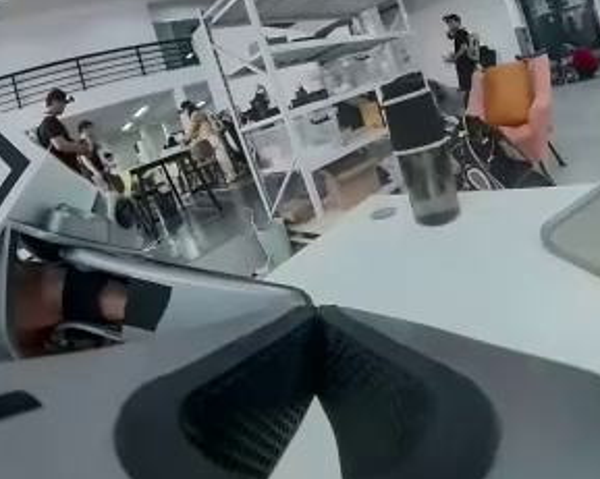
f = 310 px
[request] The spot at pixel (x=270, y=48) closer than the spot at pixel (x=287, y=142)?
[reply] Yep
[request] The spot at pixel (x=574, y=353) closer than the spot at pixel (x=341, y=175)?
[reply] Yep
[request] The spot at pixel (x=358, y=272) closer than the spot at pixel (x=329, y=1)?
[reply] Yep
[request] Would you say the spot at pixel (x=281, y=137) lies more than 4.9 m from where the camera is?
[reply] Nope
